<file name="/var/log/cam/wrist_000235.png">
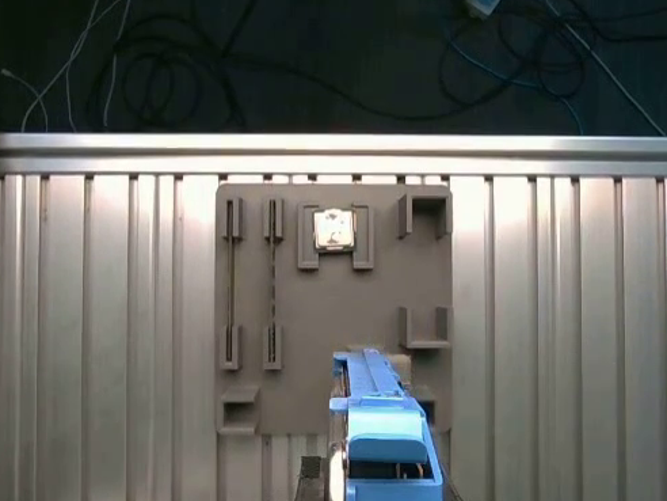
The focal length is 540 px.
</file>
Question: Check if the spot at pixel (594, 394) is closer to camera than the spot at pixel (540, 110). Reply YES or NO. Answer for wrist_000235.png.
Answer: YES

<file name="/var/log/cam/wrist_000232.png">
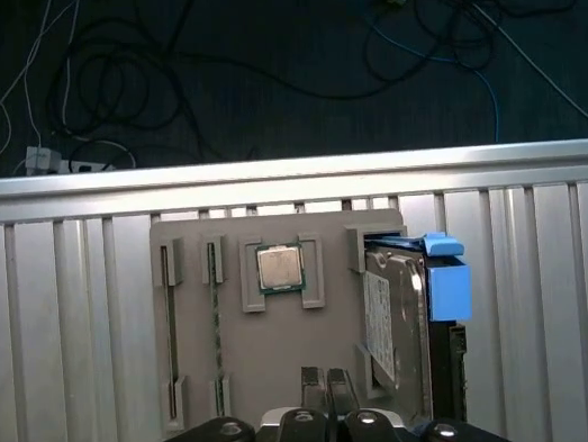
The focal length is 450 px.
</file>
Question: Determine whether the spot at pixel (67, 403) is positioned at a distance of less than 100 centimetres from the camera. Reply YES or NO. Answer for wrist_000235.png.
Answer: YES

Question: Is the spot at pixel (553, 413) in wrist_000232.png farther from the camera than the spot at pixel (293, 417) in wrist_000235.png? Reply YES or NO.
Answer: NO

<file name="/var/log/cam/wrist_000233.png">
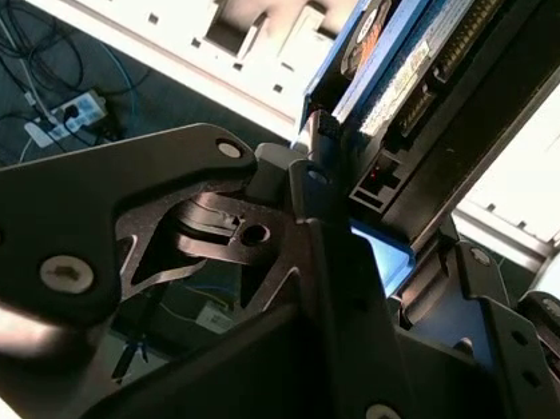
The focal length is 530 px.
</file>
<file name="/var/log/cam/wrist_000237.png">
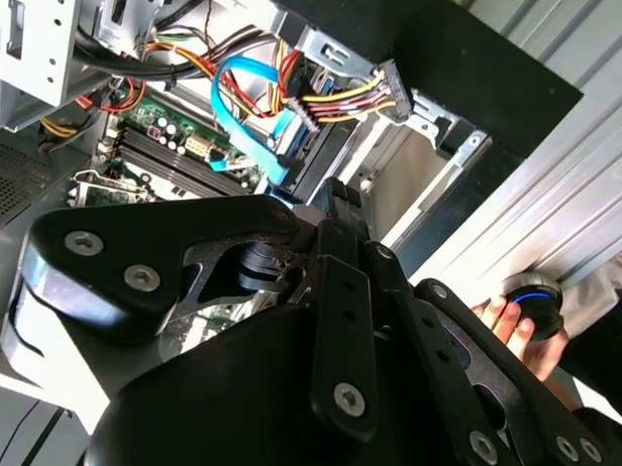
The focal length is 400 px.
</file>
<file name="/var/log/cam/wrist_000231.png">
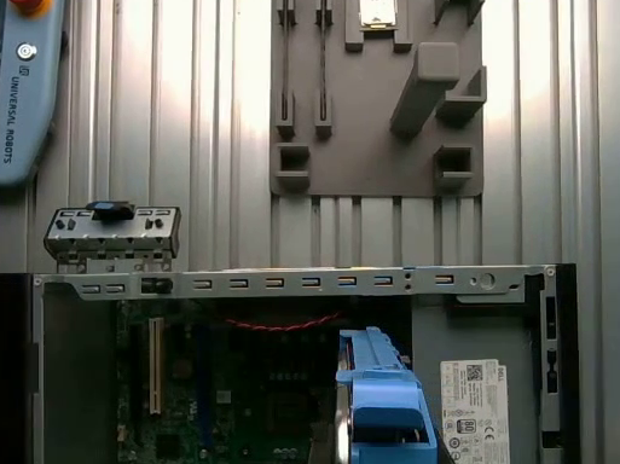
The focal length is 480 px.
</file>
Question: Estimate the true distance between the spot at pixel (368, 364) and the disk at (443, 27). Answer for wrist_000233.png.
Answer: 7.8 centimetres

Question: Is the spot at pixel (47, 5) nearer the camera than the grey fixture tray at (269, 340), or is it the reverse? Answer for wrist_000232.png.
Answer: the grey fixture tray at (269, 340)

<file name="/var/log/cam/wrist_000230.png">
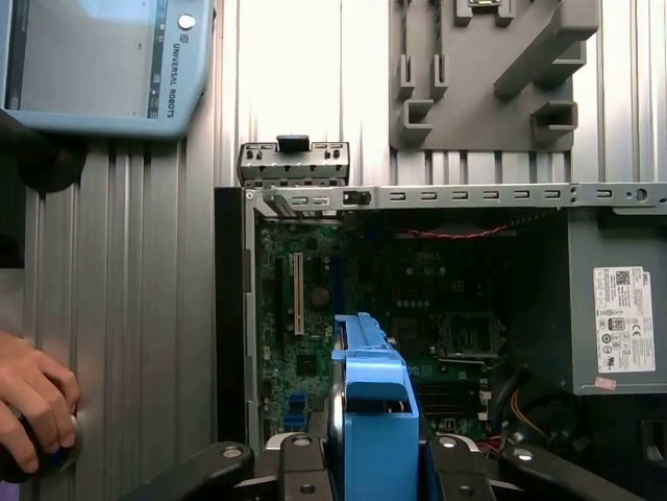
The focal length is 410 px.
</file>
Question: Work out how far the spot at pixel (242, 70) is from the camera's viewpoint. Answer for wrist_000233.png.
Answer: 47.5 centimetres

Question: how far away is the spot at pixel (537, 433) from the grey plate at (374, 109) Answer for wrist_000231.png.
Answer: 31.7 centimetres

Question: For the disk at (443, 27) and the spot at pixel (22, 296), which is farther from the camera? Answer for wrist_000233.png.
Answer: the disk at (443, 27)

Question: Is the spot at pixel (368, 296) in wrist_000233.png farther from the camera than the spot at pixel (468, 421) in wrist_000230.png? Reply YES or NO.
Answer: NO

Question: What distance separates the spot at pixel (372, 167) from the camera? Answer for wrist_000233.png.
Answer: 12.5 centimetres

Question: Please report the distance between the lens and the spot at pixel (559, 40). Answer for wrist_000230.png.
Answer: 34.1 centimetres

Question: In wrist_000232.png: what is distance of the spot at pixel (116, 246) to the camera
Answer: 36.4 centimetres

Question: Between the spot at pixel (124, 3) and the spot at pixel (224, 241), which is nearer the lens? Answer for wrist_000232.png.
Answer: the spot at pixel (224, 241)

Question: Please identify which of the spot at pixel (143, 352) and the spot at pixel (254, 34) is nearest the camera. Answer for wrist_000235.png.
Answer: the spot at pixel (143, 352)

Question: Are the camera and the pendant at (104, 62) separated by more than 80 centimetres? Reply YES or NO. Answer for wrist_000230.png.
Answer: NO

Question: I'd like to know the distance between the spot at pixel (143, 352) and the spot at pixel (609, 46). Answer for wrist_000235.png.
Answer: 138.7 centimetres

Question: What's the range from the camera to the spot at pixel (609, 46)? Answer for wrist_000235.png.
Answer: 137.1 centimetres

